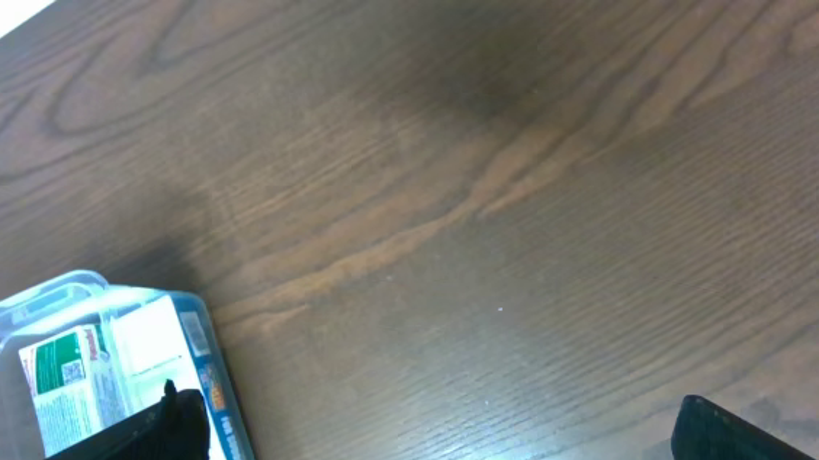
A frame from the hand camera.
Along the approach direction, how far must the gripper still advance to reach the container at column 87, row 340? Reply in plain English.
The forward offset of the container at column 87, row 340 from the gripper's fingertips along the approach axis is 18.7 centimeters.

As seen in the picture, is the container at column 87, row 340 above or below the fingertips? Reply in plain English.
The container at column 87, row 340 appears above the fingertips in the picture.

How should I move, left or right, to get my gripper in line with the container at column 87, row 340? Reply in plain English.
The lateral correction needed for the container at column 87, row 340 is to the left.

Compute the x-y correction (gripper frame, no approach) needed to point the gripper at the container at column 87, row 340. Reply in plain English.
Aligning the claw with the container at column 87, row 340 in the tool frame takes 23.6 centimeters to the left and 10.7 centimeters down.

